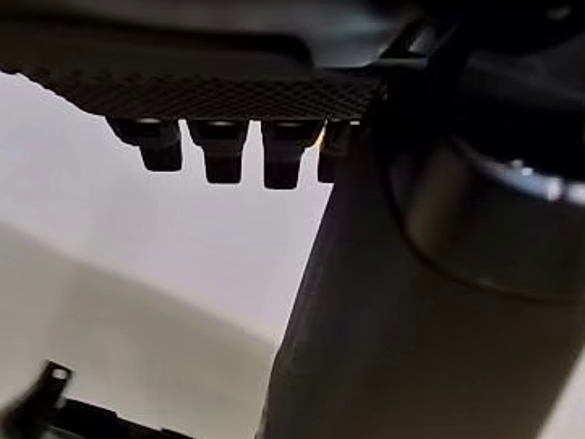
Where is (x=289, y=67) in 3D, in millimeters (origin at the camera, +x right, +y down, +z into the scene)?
(-1, -19, 61)

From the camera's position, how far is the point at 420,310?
61mm

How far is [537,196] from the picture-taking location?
0.177 ft

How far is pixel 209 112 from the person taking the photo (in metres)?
0.085

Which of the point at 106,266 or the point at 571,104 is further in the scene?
the point at 106,266

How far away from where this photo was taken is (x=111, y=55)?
5.8cm

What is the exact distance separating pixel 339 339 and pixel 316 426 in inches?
0.65

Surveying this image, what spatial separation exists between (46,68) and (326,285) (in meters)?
0.047

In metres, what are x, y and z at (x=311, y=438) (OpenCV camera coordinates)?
(0.003, 0.034, 0.077)

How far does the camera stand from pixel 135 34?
54 millimetres

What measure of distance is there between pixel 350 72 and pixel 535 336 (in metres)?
0.039

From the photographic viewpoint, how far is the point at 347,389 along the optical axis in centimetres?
7.0

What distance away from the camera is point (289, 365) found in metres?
0.080

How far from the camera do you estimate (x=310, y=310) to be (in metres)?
0.075

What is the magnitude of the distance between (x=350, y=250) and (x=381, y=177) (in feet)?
0.036

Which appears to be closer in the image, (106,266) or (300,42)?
(300,42)

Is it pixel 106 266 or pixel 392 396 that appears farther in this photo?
pixel 106 266

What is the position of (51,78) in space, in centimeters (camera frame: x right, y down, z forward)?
(-3.3, -1.9, 6.6)

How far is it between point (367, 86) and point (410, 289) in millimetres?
27

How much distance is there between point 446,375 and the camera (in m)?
0.064

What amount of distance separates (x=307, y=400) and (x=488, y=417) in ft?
0.084
